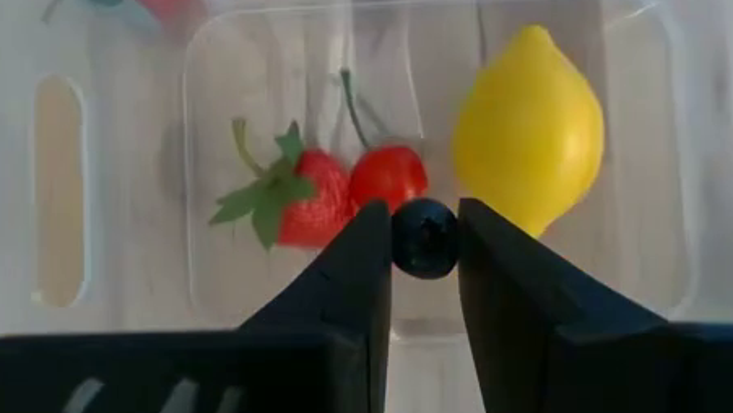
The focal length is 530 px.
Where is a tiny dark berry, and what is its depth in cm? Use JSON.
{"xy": [425, 231], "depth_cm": 10.0}
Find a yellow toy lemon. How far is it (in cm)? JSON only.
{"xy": [529, 124], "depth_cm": 14.9}
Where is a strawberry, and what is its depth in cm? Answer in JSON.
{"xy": [294, 202], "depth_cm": 17.4}
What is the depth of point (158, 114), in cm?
18.6
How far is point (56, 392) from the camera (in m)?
0.036
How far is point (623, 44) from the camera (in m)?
0.183
